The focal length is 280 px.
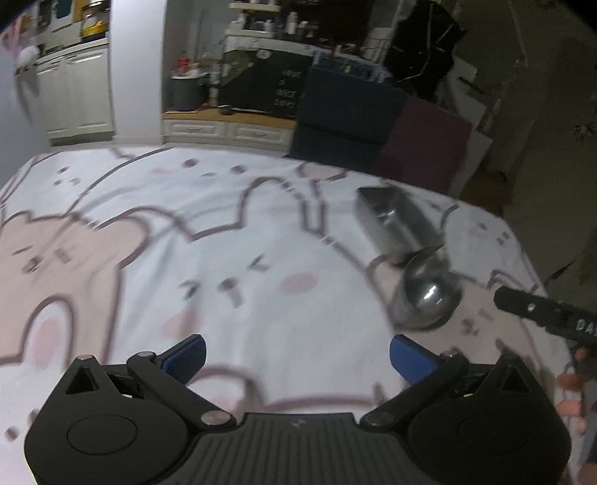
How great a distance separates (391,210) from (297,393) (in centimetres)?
33.9

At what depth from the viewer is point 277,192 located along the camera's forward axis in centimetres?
42.1

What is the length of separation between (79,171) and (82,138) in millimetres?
2129

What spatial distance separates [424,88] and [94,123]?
8.268 feet

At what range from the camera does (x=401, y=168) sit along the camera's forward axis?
1797 mm

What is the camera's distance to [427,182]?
1922 millimetres

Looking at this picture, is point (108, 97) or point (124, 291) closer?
point (124, 291)

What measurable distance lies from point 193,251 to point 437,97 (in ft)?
6.773

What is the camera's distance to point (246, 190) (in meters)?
0.409

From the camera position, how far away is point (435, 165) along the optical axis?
1803 mm

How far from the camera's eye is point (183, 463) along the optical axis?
0.143 feet

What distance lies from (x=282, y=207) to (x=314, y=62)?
64.23 inches

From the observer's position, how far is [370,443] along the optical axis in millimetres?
51

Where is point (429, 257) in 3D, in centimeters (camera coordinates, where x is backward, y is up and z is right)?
(-34.6, 2.0, 17.7)

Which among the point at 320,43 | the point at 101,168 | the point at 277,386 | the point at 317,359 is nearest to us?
the point at 277,386

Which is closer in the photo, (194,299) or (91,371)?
(91,371)

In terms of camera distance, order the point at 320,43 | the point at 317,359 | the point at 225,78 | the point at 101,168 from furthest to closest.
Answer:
1. the point at 225,78
2. the point at 320,43
3. the point at 101,168
4. the point at 317,359

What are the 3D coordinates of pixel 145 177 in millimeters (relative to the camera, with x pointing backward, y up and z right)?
(-390, 157, -251)

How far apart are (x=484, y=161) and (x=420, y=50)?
161.1 cm

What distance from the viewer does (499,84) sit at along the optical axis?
4.377ft

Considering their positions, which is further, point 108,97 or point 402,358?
point 108,97

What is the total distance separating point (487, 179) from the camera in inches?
88.70

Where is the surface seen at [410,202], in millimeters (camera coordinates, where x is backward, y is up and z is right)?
(-419, 115, 185)
